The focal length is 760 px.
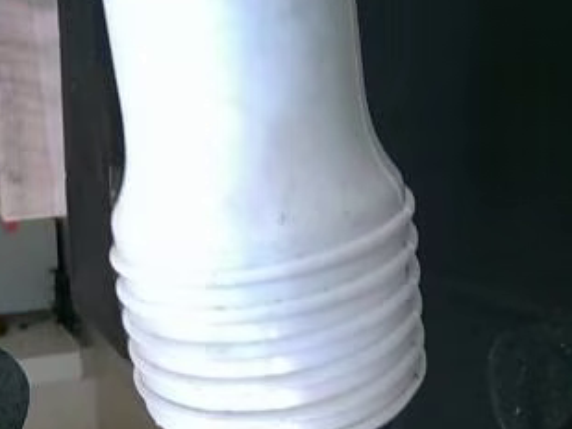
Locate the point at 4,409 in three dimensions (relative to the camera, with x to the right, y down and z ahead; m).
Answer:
(-0.034, 0.024, 0.087)

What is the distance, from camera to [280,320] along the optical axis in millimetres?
110

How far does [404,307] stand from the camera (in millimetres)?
118

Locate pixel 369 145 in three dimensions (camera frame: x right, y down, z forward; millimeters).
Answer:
(13, -11, 122)

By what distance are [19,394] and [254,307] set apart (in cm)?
3.5

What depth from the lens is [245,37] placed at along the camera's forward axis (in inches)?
4.45

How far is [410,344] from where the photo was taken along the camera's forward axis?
4.76 inches

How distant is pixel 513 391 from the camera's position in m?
0.098

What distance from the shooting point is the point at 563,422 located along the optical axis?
8.7 cm

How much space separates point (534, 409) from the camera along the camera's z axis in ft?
0.305

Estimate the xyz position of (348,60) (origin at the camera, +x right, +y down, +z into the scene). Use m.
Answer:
(0.010, -0.024, 0.122)

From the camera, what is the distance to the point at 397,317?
0.117m

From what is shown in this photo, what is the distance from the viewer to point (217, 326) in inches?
4.39
